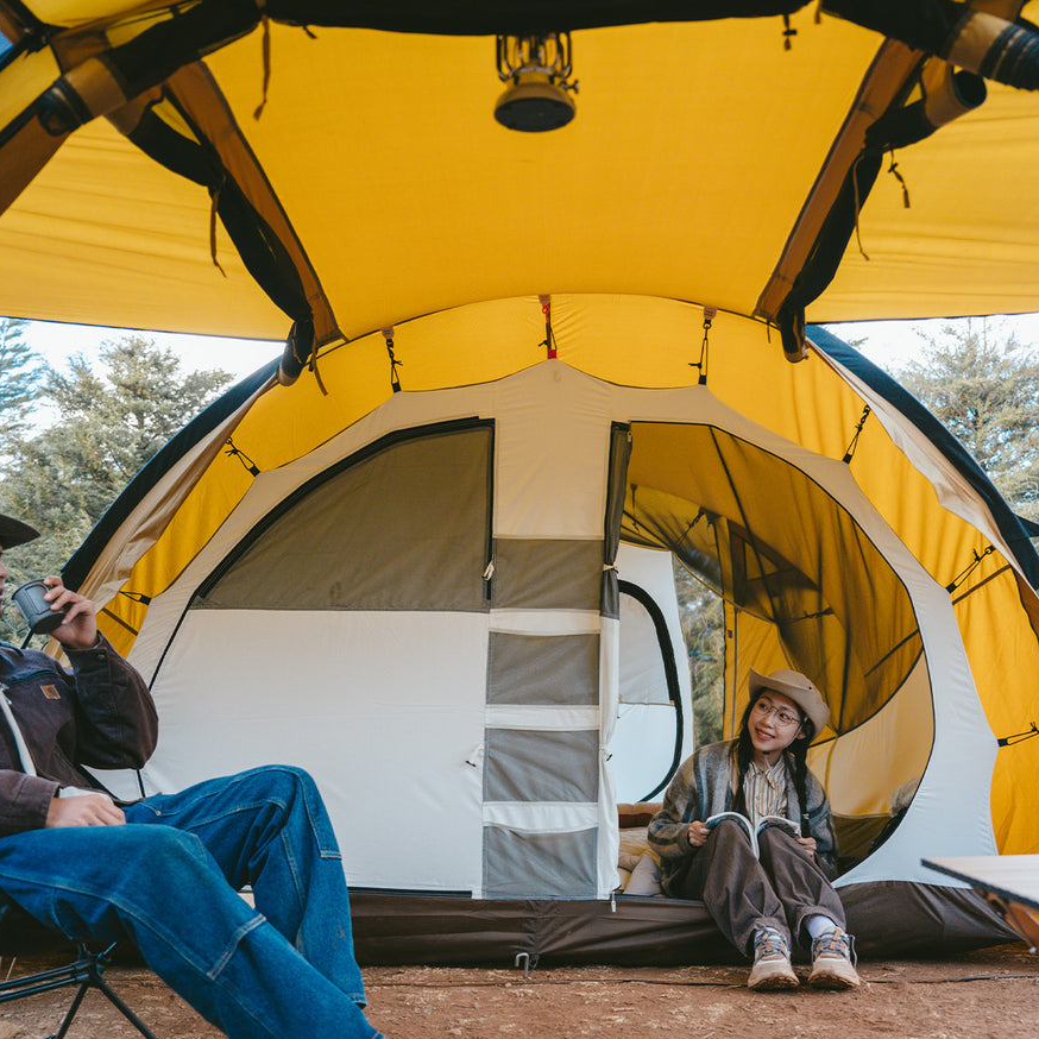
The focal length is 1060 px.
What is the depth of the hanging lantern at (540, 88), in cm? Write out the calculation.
Edges: (535, 35), (535, 132)
Physical span ≈ 16.7 cm
Span in the image = 132 - 35 = 97 px
Depth = focal length × physical span / span in the image = 1060 × 16.7 / 97 = 182.5 cm
